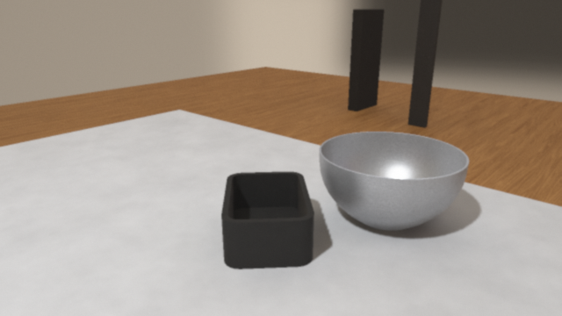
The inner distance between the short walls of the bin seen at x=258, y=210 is 106 millimetres.
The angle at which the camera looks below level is 20 degrees.
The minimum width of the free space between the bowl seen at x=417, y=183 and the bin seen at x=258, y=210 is 19 millimetres.
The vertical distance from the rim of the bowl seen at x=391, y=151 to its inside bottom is 76 millimetres.
